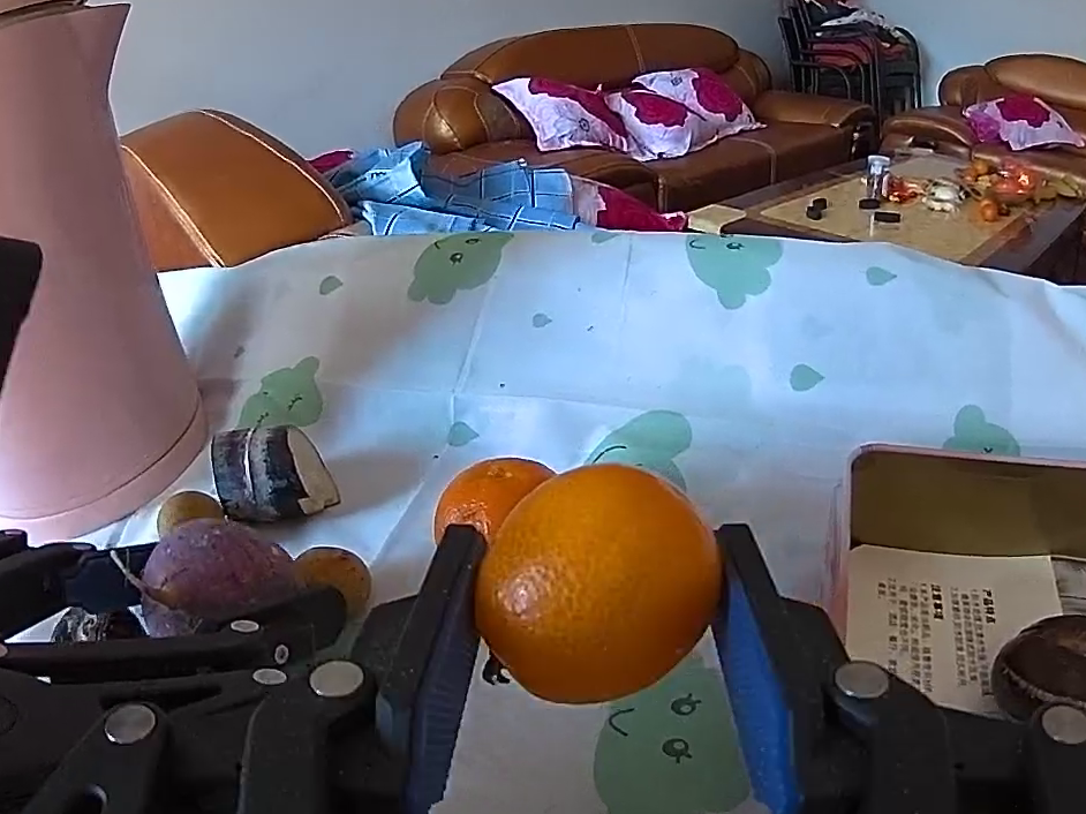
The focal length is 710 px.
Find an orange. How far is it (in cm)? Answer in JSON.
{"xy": [598, 578], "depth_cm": 9.6}
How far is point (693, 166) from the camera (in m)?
2.430
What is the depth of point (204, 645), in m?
0.129
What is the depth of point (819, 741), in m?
0.067
